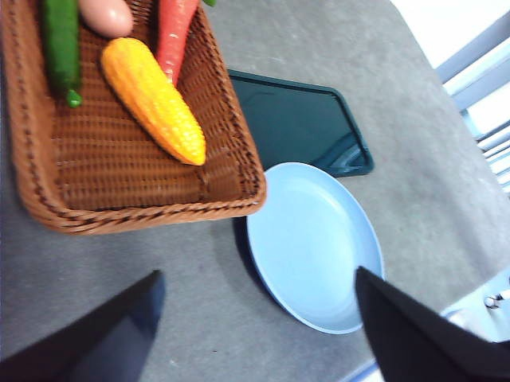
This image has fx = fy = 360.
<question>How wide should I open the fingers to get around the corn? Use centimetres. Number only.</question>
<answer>4.6</answer>
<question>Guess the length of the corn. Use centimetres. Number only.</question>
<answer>13.7</answer>
